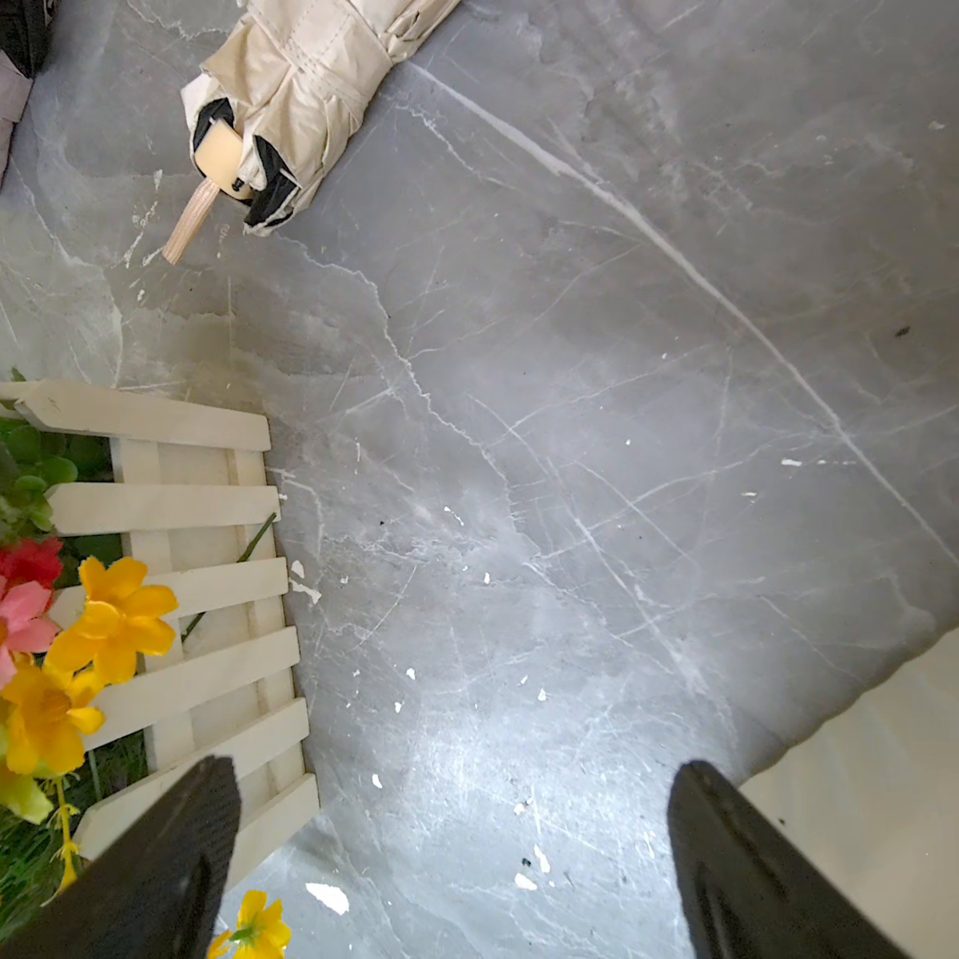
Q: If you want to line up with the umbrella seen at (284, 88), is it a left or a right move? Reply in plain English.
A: Left for the umbrella seen at (284, 88).
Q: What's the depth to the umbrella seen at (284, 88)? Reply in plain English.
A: Somewhere near 23.5 centimeters.
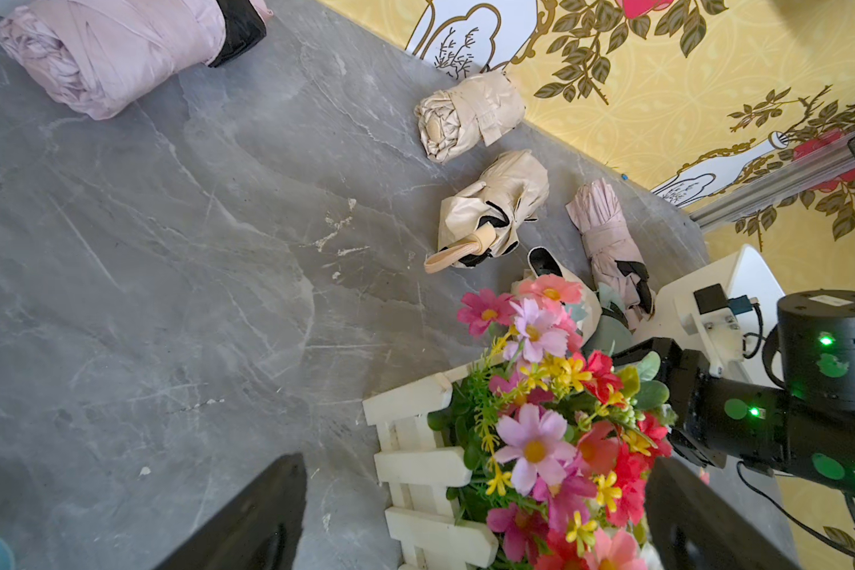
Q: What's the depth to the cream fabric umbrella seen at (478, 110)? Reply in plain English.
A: Somewhere near 41.9 centimeters.
